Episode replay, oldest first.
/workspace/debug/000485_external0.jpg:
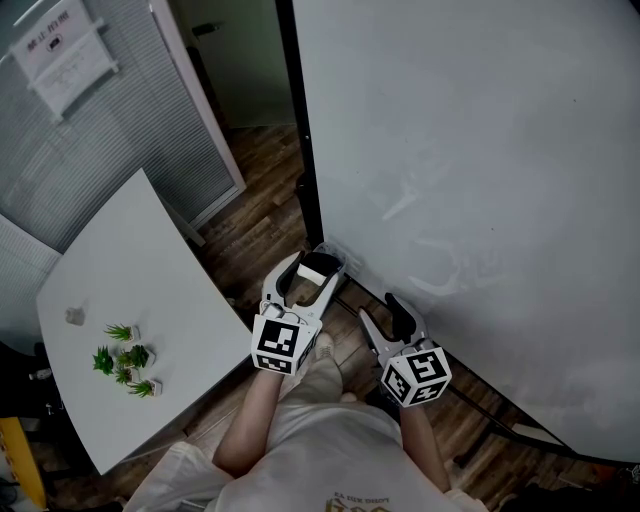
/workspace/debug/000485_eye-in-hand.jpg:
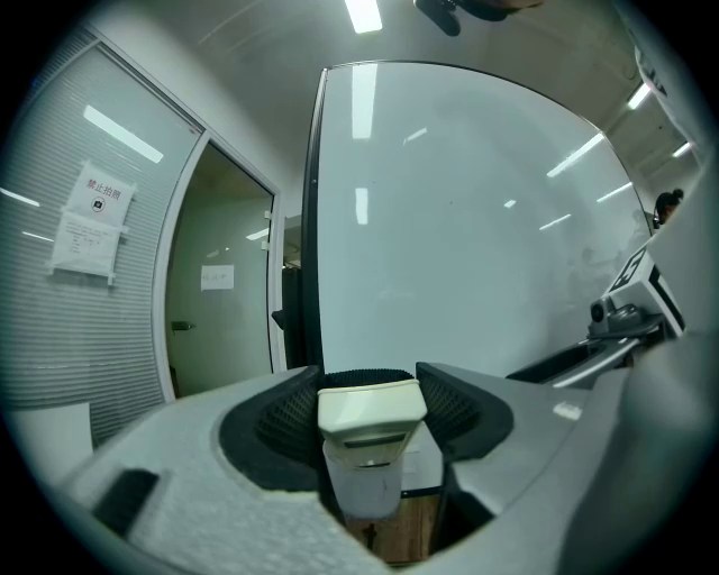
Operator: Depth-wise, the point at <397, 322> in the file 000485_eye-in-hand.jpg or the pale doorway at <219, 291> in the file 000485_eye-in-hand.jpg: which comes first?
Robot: the point at <397, 322> in the file 000485_eye-in-hand.jpg
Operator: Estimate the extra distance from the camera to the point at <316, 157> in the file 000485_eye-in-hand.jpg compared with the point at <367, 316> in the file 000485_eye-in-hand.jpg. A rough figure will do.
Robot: about 3 cm
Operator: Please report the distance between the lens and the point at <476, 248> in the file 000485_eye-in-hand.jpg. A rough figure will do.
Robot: about 17 cm
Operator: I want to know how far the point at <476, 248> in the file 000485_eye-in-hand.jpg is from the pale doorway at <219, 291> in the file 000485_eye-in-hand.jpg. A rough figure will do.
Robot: about 141 cm
